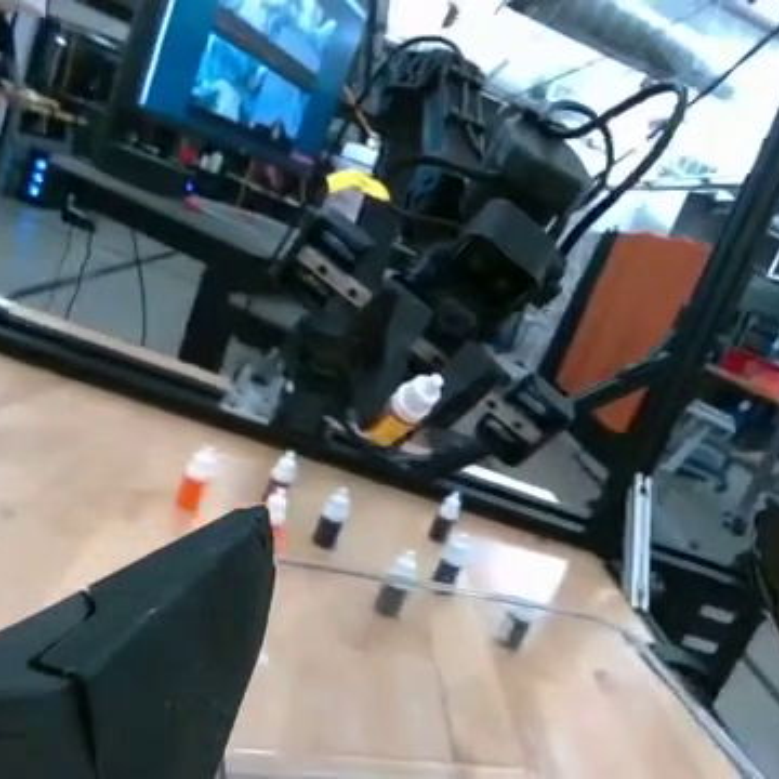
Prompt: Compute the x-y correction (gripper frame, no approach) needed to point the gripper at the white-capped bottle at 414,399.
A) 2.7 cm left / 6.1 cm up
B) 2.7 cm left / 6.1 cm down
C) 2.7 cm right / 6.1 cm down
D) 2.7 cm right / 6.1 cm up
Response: B

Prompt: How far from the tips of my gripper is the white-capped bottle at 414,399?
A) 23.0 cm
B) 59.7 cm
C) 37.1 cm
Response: A

